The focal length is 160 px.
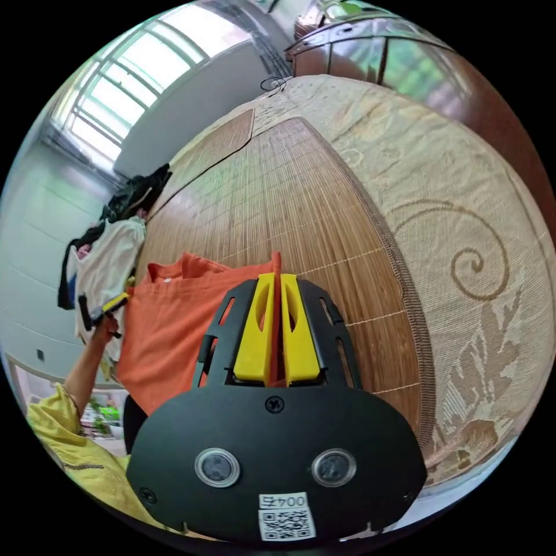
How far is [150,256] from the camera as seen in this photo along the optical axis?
1.584 ft

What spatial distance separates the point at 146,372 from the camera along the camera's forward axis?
27.7 centimetres

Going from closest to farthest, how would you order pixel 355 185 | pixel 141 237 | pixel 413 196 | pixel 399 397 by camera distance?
pixel 399 397 → pixel 413 196 → pixel 355 185 → pixel 141 237

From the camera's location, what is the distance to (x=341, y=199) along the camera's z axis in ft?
0.659

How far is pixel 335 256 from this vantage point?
0.602 feet

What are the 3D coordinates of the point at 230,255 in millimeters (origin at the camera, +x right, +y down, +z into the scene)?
(-86, -47, 273)

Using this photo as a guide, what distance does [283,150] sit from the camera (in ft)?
1.011

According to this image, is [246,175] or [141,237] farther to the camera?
[141,237]

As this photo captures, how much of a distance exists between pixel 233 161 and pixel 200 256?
0.324 m

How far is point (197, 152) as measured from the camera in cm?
66.6

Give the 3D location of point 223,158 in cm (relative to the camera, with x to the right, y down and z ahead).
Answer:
(-19.4, -43.1, 44.9)

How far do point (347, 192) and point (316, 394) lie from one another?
0.241 m

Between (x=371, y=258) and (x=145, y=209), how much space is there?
3.642ft

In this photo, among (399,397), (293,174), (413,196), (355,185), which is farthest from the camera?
(293,174)

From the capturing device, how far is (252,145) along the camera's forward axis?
15.47 inches

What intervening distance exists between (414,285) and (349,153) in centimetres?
24.4

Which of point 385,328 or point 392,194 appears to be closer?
point 385,328

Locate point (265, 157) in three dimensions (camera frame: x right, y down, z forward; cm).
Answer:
(-3.4, -31.0, 33.3)

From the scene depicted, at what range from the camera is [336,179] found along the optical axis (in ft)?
0.706

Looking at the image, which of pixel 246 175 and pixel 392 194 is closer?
pixel 392 194

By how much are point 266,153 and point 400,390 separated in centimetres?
50.8

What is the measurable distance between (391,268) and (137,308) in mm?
647

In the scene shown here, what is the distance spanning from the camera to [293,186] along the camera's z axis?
255 millimetres
